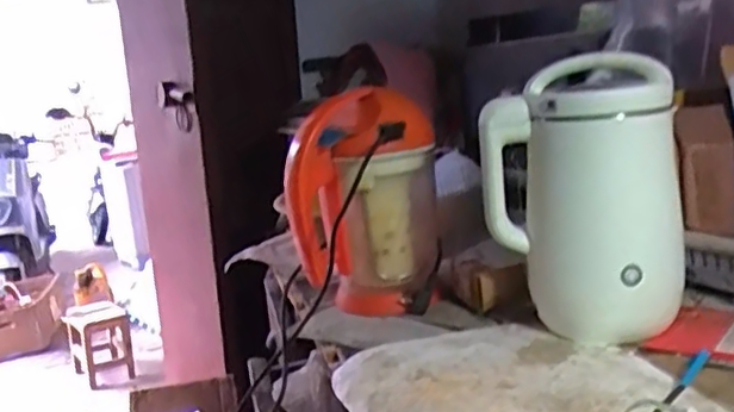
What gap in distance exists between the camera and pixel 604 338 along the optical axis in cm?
74.7

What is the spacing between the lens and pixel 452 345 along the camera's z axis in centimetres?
77.5

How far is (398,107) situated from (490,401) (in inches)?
14.87

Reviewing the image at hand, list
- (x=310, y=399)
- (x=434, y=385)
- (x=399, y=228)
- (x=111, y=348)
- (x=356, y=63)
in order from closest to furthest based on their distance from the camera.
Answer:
(x=434, y=385)
(x=310, y=399)
(x=399, y=228)
(x=356, y=63)
(x=111, y=348)

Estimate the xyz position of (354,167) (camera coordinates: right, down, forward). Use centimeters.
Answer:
(-1.6, -4.9, 88.5)

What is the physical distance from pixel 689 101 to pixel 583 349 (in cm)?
38.1

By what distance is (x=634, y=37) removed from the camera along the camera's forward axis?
930mm

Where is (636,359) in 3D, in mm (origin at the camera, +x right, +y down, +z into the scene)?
(275, 156, 710)

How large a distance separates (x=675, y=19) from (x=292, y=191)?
63.0 cm

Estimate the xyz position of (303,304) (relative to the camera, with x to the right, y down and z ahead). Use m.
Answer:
(-0.095, 0.147, 1.044)

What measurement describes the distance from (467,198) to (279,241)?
44.1 cm

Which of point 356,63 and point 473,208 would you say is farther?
point 356,63

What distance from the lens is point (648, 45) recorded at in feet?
3.100

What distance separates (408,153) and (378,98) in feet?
0.259

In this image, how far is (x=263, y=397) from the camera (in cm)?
89.3

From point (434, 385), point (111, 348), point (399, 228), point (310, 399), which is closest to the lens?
point (434, 385)

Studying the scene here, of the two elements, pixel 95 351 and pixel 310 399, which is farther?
pixel 95 351

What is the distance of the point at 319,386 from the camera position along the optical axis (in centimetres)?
80.5

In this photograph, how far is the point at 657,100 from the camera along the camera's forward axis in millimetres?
723

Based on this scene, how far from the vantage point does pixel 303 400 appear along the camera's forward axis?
0.814m

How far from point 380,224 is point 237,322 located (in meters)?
0.593

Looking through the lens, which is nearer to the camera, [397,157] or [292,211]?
[397,157]

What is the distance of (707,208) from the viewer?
885 mm
